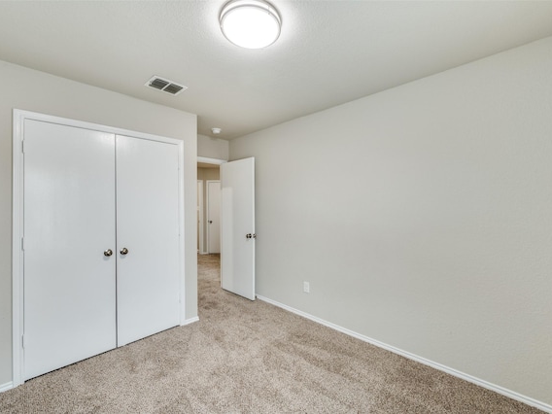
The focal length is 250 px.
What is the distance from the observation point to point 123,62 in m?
1.96

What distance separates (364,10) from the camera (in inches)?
56.6

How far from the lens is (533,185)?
1.76m

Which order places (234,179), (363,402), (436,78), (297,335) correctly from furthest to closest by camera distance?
(234,179), (297,335), (436,78), (363,402)

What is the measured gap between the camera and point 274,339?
2628mm

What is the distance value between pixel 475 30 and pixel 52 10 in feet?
8.45

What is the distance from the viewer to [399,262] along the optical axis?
7.83 feet

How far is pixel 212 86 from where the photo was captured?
233 cm

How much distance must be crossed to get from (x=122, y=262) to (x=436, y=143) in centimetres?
316

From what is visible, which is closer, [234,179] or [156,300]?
[156,300]

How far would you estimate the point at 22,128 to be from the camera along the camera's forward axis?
6.57ft

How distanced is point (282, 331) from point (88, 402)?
5.69 feet

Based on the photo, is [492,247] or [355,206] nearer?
[492,247]

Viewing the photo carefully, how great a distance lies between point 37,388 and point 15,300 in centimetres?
69

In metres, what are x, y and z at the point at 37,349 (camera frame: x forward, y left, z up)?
(2.04, 1.95, -1.17)

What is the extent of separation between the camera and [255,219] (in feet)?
12.6

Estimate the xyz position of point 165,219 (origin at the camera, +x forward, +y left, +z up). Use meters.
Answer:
(2.82, 1.25, -0.14)

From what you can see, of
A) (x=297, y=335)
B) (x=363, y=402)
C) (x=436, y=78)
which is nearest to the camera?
(x=363, y=402)

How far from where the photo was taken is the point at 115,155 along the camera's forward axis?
8.08 feet

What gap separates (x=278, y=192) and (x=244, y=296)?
5.50 feet

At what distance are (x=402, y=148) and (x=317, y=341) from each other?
83.2 inches

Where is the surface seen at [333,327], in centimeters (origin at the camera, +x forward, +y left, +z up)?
(289, -67, -138)

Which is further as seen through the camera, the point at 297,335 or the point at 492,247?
the point at 297,335
